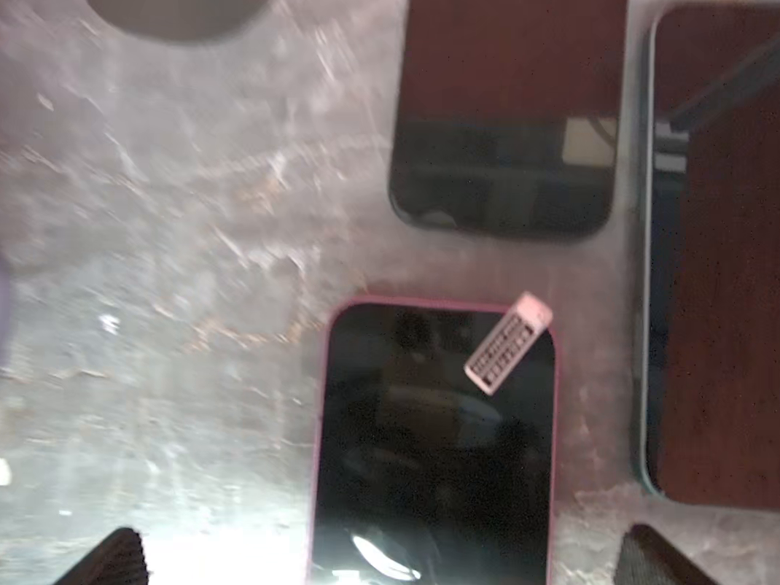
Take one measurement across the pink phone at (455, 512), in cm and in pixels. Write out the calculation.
True size ≈ 7.0 cm
Edge pixels: (312, 508), (550, 515)
Apparent size = √((550 - 312)² + (515 - 508)²) = 238 px
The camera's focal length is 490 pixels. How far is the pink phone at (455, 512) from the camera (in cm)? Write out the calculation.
Depth = focal length × true size / apparent size = 490 × 7.0 / 238 = 14.4 cm
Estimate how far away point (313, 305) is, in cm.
16.4
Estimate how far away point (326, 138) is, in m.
0.17
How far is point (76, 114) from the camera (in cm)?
17.8
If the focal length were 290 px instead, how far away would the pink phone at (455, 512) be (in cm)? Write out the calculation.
Depth = focal length × true size / apparent size = 290 × 7.0 / 238 = 8.5 cm
